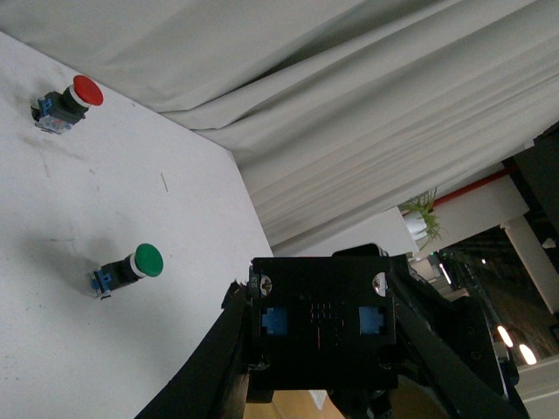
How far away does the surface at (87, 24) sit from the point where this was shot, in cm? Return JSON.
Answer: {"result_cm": 42}
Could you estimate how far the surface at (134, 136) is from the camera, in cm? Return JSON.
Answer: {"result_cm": 57}
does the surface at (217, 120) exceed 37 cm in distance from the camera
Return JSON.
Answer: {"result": true}
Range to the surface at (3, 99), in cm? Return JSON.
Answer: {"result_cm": 37}
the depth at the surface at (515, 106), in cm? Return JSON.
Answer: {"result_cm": 121}
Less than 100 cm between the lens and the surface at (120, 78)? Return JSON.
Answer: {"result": true}
